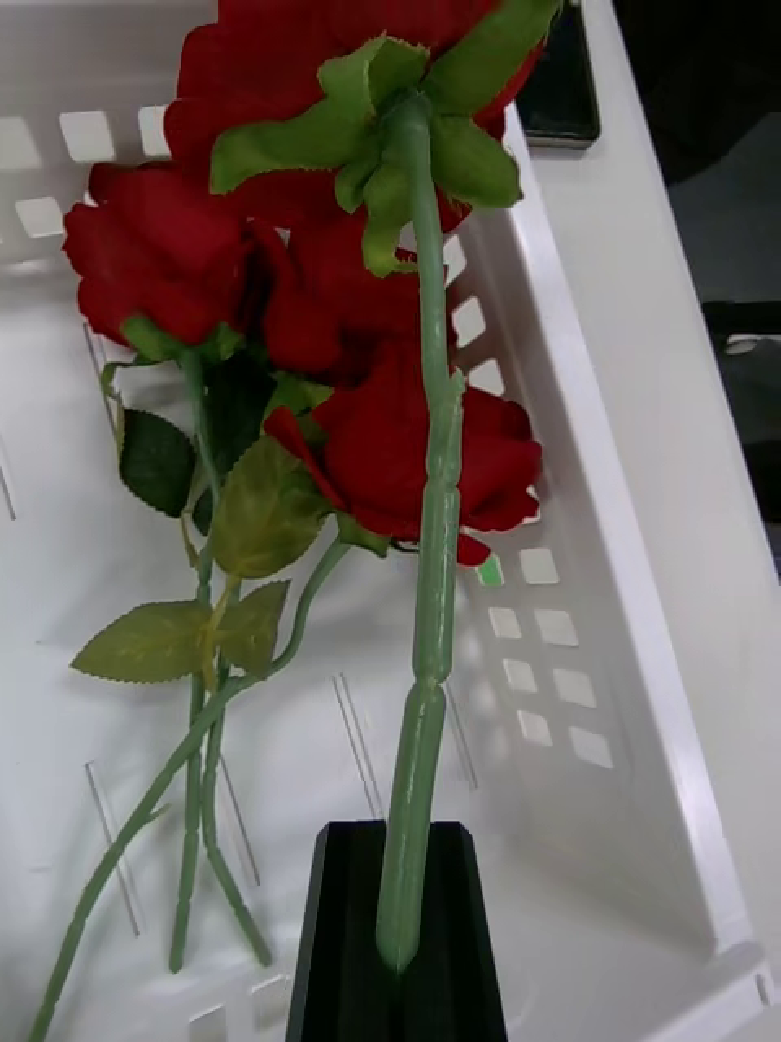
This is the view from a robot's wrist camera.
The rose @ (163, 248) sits 8.4 inches from the camera.
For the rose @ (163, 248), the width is 2.5 inches.
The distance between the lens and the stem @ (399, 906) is 3.4 inches.
